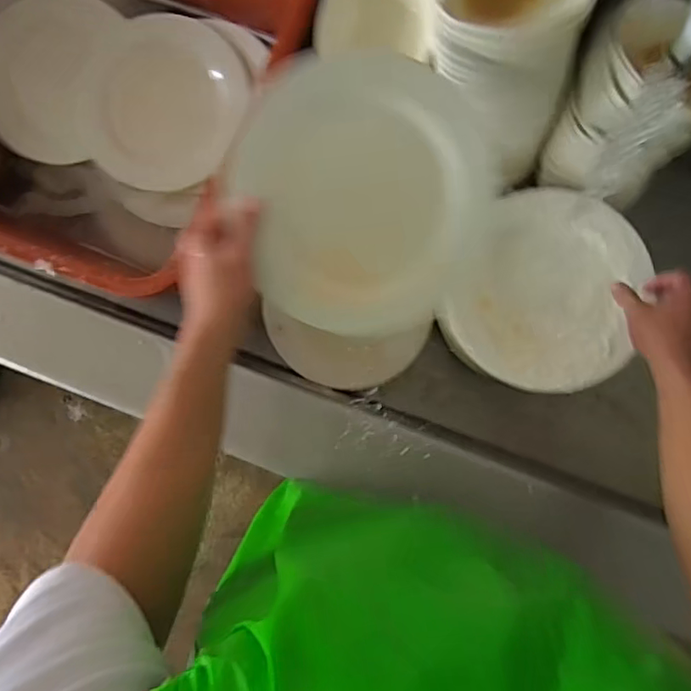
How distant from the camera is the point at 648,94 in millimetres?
410

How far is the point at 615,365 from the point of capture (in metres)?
0.621

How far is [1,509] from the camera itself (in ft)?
4.770

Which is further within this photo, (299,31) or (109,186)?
(109,186)

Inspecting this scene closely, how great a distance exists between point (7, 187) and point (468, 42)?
2.194ft

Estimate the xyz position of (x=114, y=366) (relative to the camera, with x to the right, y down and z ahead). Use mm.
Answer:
(-286, 26, 668)

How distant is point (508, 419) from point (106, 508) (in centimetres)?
54.4

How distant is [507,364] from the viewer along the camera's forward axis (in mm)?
649

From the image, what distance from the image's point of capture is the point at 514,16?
0.490 m

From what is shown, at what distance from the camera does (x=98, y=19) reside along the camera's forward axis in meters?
0.744

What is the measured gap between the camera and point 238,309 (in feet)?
1.550

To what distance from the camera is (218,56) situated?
73.1 centimetres

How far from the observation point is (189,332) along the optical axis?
0.454 m

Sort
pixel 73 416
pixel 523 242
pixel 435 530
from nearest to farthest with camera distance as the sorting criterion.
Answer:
1. pixel 435 530
2. pixel 523 242
3. pixel 73 416

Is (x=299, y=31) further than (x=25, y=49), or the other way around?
(x=25, y=49)

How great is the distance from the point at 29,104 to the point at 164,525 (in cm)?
64.8

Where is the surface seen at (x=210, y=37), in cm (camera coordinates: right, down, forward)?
(-18.2, -41.7, 73.2)

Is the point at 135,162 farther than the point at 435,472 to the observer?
Yes

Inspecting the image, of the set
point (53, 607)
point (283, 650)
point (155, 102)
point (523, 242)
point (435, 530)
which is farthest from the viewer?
point (155, 102)

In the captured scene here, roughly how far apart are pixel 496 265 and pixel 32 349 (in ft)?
1.899

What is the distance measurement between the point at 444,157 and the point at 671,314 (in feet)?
0.911

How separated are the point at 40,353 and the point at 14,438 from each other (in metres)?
0.947

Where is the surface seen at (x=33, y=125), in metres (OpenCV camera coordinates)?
(-0.435, -0.307, 0.753)
